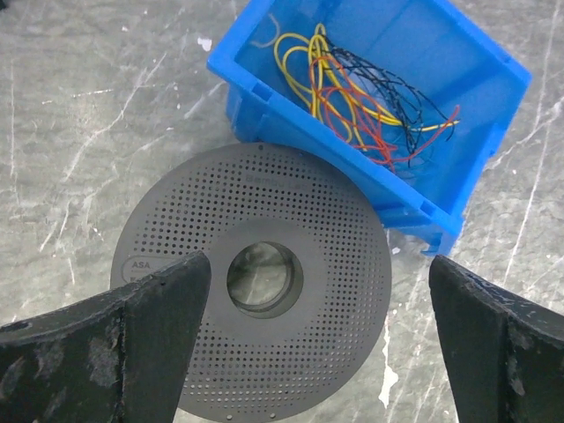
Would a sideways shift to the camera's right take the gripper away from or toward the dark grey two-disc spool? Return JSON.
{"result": "away from"}
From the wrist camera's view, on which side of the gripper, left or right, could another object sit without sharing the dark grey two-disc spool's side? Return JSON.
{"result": "right"}
